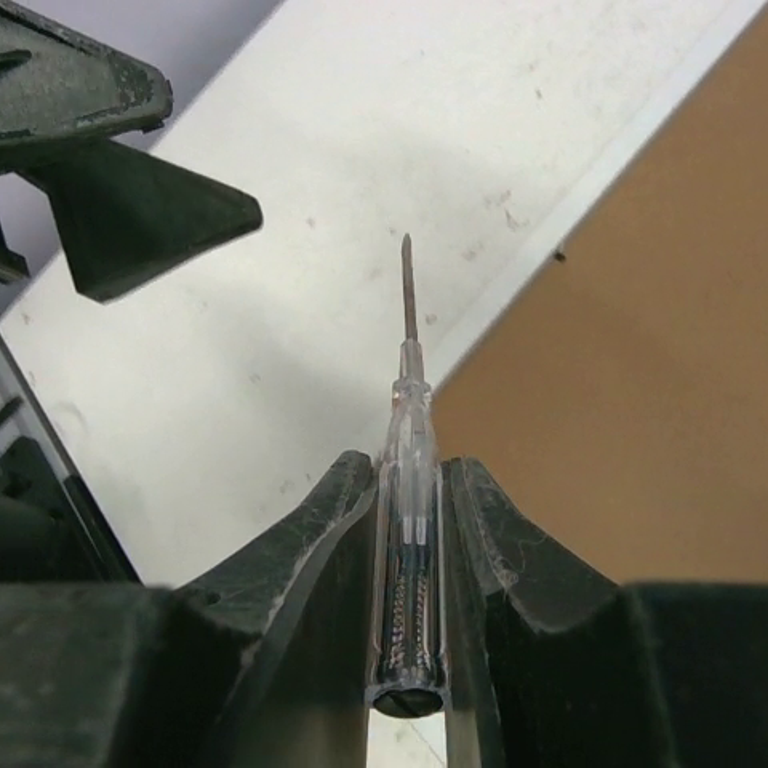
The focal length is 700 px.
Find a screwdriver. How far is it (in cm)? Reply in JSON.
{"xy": [407, 687], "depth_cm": 10.2}
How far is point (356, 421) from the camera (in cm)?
40.6
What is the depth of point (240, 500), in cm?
41.9
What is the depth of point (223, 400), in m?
0.457
